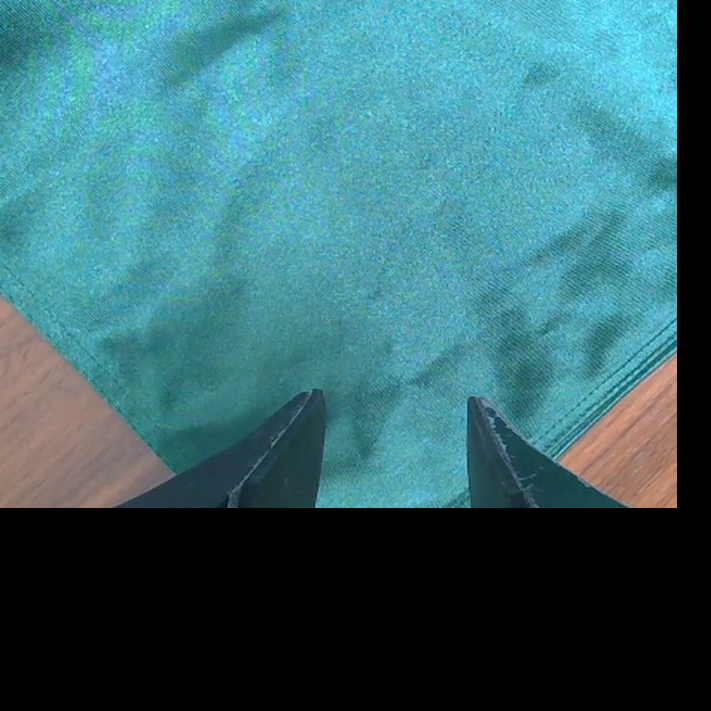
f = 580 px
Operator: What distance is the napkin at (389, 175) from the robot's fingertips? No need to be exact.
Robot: Roughly 8 cm.
